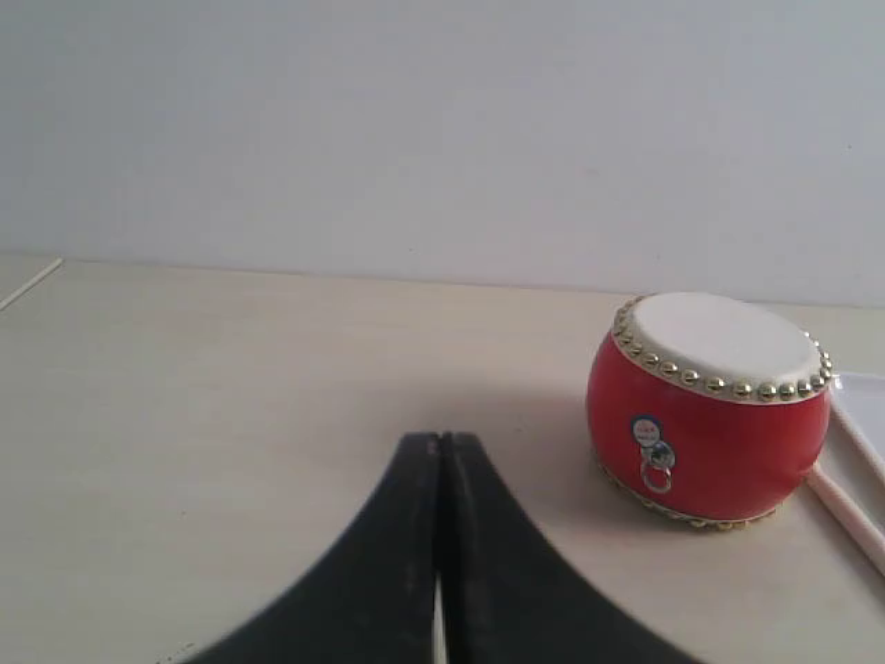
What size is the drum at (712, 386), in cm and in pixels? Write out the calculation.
Physical size ≈ 14.2 cm
Edge pixels: (676, 518), (736, 301)
Size in the image = sqrt((736 - 676)^2 + (518 - 301)^2) = 225 px
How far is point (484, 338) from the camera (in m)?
0.601
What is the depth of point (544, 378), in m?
0.547
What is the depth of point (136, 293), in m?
0.636
